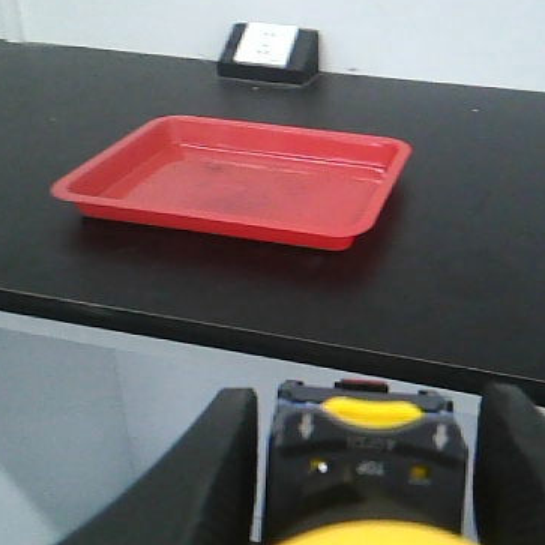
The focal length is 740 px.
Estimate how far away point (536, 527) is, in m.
0.083
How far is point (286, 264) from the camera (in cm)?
69.3
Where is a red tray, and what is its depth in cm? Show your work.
Pixel: (283, 183)
Endpoints: (88, 161), (386, 197)
Span in pixels = √((386 - 88)² + (197 - 161)²) = 300 px
True span ≈ 33.0 cm
Depth = focal length × true span / span in pixels = 740 × 33.0 / 300 = 81.4 cm
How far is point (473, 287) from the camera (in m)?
0.668
